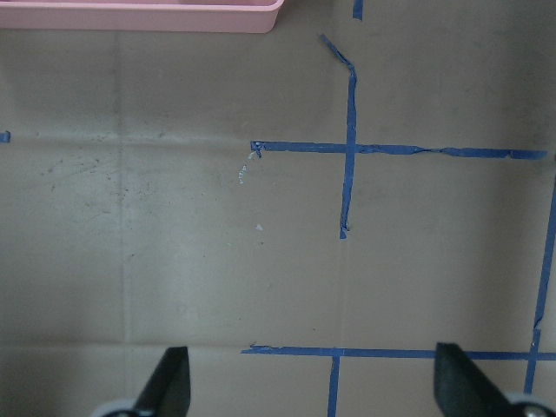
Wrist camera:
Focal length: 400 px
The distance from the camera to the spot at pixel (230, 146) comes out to 443 millimetres.
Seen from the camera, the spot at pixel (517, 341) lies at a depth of 483 millimetres.
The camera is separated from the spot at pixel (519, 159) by 449 millimetres.
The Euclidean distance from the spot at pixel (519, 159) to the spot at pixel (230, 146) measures 321 millimetres.
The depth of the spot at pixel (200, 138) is 441 millimetres.
